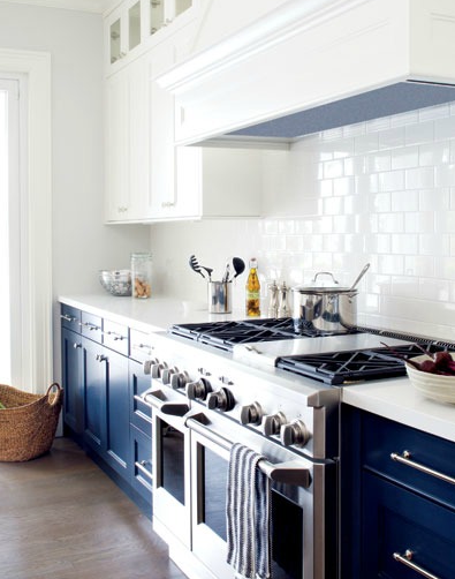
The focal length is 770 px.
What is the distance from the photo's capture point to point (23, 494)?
152 inches

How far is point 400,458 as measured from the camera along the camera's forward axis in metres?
1.80

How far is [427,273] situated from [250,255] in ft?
4.32

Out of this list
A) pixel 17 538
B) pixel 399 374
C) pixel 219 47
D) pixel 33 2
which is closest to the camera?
pixel 399 374

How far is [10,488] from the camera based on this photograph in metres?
3.94

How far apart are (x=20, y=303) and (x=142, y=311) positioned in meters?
1.38

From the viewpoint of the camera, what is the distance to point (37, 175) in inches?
188

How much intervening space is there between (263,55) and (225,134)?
22.4 inches

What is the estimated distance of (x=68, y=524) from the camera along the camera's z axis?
3474mm

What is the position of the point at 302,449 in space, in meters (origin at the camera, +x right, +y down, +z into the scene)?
(0.20, 0.42, 2.07)

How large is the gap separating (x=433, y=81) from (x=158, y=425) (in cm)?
180

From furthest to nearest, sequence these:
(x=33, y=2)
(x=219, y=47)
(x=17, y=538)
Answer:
(x=33, y=2)
(x=17, y=538)
(x=219, y=47)

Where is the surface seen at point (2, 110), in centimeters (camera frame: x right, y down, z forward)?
(-139, -110, 475)

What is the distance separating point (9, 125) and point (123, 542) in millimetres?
2703

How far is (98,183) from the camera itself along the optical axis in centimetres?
495

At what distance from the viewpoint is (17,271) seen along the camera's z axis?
484cm

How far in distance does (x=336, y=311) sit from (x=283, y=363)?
0.52 m

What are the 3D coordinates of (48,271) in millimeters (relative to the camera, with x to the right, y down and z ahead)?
(-1112, -112, 4831)

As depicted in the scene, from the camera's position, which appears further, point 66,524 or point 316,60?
point 66,524

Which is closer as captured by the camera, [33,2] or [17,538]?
[17,538]

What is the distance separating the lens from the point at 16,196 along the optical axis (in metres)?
4.80

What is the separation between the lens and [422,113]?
2.62m

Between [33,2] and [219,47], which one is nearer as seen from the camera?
[219,47]
